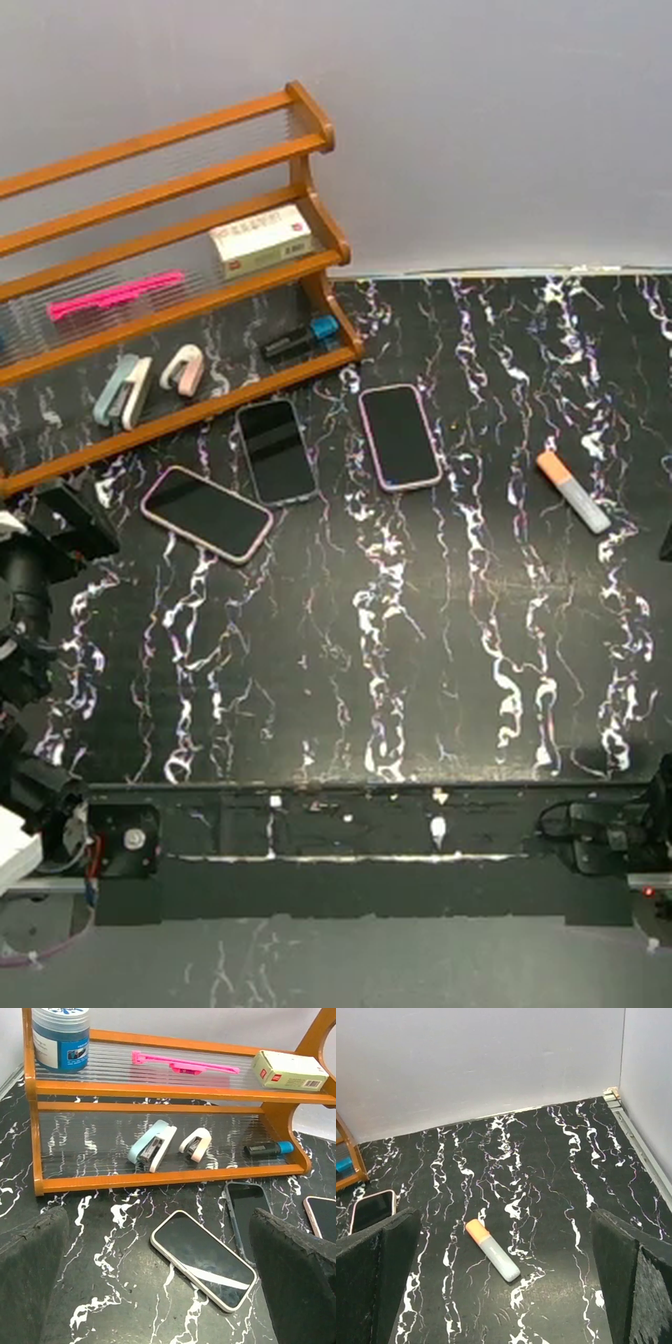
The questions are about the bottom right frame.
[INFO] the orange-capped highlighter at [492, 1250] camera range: 44 cm.
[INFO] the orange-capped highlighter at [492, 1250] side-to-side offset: 3 cm to the left.
